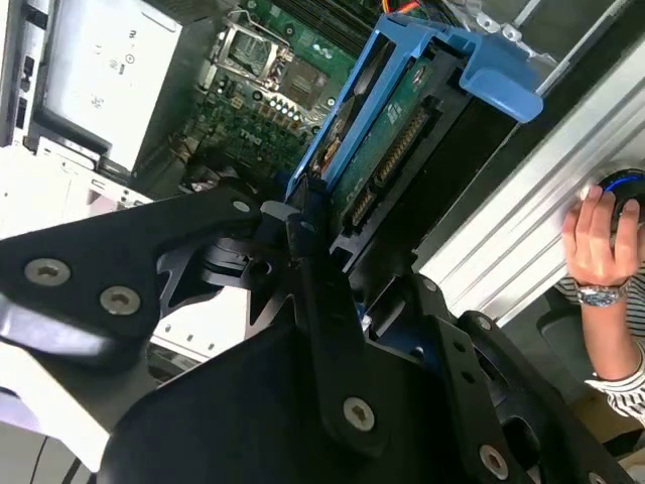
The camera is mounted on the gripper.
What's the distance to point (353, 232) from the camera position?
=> I'd say 0.125 metres.
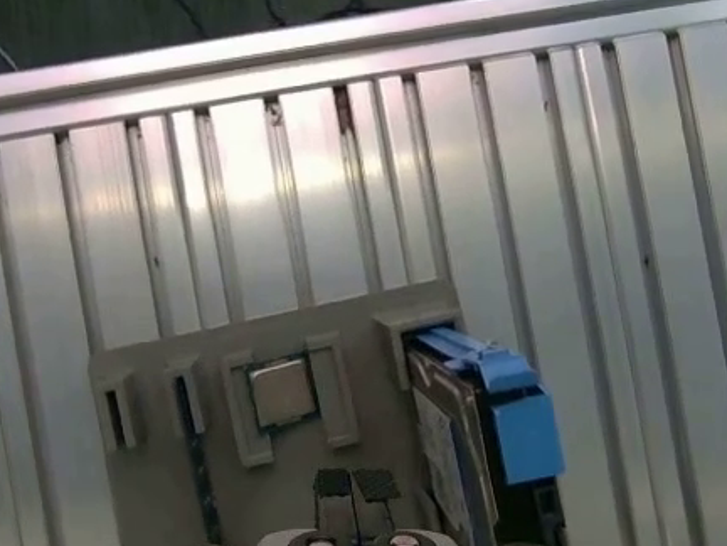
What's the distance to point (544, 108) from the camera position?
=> I'd say 0.398 metres.
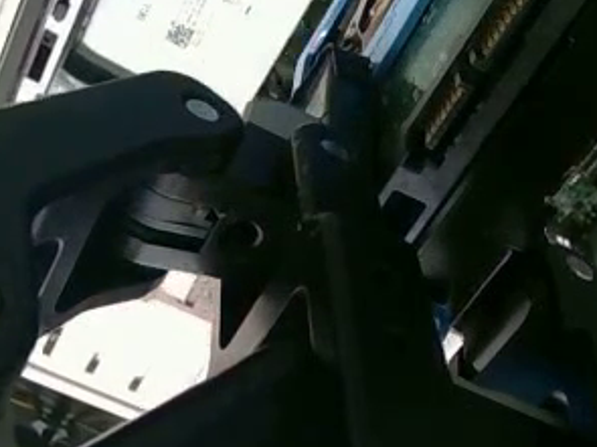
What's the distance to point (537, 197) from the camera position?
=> I'd say 0.124 metres.
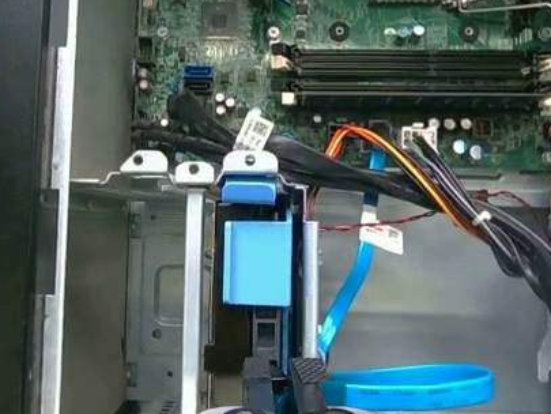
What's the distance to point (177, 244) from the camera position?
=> I'd say 0.325 metres.
